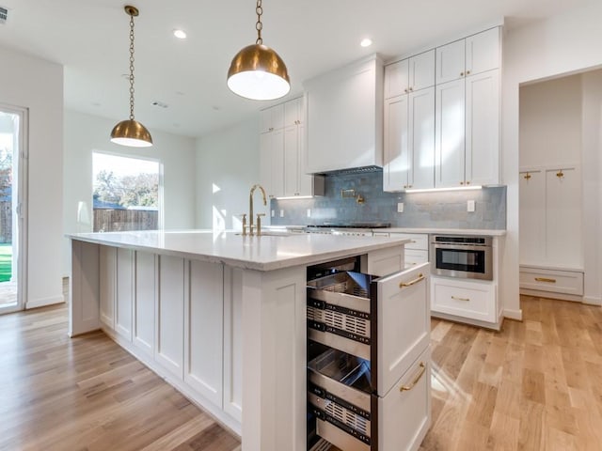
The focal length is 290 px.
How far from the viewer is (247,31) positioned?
2.93 m

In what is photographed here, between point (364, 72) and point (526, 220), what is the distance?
2.96 meters

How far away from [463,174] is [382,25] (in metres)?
1.65

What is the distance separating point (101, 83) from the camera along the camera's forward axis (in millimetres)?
3961

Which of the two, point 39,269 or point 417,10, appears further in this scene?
point 39,269

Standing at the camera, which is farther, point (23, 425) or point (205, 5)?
point (205, 5)

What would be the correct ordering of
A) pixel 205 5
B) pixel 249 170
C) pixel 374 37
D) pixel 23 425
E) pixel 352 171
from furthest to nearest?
pixel 249 170, pixel 352 171, pixel 374 37, pixel 205 5, pixel 23 425

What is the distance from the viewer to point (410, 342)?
1.21 meters

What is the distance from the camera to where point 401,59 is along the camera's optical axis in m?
3.34

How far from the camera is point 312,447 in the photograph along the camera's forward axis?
1239mm

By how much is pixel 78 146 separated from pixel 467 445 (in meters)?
6.30

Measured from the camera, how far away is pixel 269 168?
15.8ft

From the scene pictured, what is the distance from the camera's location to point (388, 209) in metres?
3.85

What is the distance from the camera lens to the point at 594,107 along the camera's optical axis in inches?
130

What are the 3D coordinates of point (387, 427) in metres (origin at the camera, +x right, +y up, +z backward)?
(0.30, -0.71, -1.03)

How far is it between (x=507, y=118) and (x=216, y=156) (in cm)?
506

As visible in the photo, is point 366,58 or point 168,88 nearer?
point 366,58

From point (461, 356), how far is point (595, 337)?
130 cm

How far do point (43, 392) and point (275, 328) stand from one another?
1.67 meters

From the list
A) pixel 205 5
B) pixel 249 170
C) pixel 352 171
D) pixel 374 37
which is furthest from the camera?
pixel 249 170

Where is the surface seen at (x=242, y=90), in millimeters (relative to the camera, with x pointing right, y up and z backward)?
(-391, 897, -1951)

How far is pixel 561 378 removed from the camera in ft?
6.09

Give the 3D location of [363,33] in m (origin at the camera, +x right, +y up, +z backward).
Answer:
(0.63, 1.93, -2.95)
